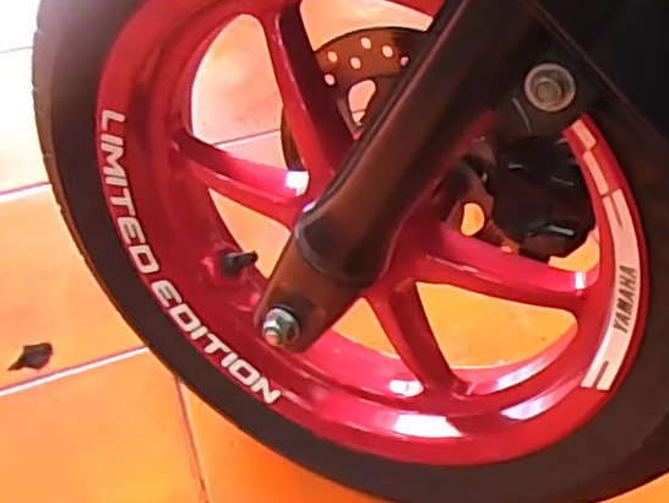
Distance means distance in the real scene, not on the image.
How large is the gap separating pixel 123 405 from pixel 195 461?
75 mm

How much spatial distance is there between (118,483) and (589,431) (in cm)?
35.2

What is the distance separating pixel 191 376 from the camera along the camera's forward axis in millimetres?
568

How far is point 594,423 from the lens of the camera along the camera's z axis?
41.2 cm

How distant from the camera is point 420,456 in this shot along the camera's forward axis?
0.483 meters

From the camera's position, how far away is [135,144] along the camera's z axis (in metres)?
0.480

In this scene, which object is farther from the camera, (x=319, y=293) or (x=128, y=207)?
(x=128, y=207)

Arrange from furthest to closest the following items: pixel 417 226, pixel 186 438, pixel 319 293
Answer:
1. pixel 186 438
2. pixel 417 226
3. pixel 319 293

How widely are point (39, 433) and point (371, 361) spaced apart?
26.0cm

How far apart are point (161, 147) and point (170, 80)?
4.3 cm

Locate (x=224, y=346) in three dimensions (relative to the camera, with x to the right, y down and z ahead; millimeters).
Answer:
(-75, 65, 547)

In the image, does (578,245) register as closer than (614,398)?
No

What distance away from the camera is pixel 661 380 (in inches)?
14.81

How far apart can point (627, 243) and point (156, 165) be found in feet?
0.953

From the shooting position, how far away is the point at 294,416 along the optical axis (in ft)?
1.800

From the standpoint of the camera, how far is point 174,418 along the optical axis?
619 mm

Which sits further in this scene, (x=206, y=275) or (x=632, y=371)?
(x=206, y=275)

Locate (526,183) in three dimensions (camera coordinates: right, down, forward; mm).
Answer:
(115, -41, 458)

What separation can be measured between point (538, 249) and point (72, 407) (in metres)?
0.383

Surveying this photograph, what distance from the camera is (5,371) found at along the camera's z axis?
0.643 metres

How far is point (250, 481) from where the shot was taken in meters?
0.587

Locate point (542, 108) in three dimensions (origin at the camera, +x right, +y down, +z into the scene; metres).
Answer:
(0.073, -0.050, 0.268)

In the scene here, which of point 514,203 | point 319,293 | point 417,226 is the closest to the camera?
point 319,293
